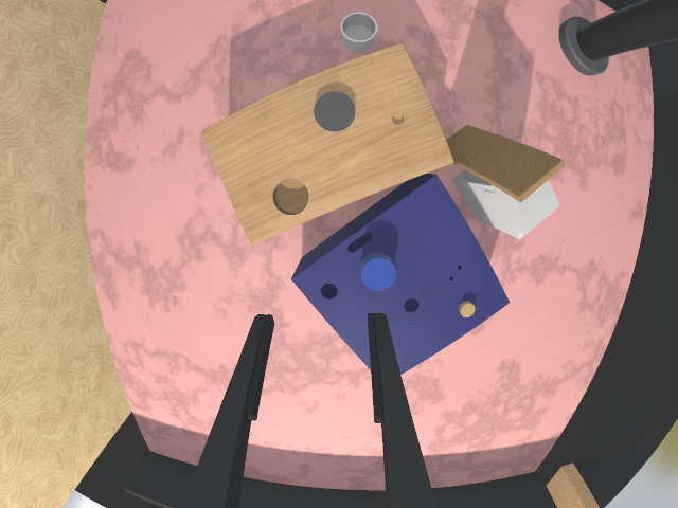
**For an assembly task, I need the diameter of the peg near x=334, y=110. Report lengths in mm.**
36

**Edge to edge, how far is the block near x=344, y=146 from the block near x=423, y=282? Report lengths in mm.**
4

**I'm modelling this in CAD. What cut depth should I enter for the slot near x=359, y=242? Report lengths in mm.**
16

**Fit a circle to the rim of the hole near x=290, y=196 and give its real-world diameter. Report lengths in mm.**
34

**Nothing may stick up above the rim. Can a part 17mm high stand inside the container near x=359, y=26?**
yep

